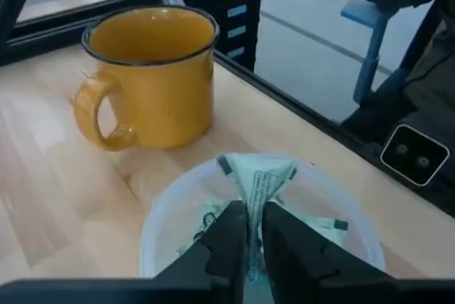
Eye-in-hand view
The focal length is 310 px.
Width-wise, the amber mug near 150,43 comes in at 3.8 inches.
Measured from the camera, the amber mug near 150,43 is 11.6 inches away.
